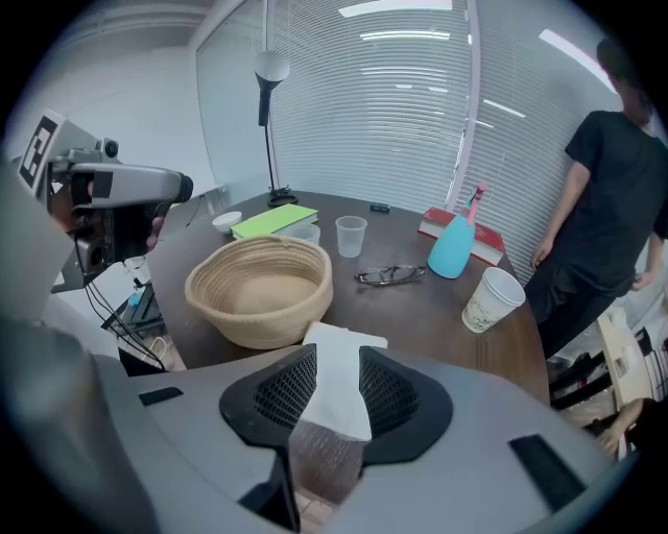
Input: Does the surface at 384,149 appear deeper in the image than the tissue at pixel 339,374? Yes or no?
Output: yes
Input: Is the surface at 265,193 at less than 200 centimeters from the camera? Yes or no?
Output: yes
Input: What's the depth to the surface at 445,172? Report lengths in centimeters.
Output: 53 centimeters
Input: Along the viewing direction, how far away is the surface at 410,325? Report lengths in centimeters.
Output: 22 centimeters
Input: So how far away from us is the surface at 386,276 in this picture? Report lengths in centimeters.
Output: 29 centimeters
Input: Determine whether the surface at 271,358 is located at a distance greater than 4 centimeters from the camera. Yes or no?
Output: yes
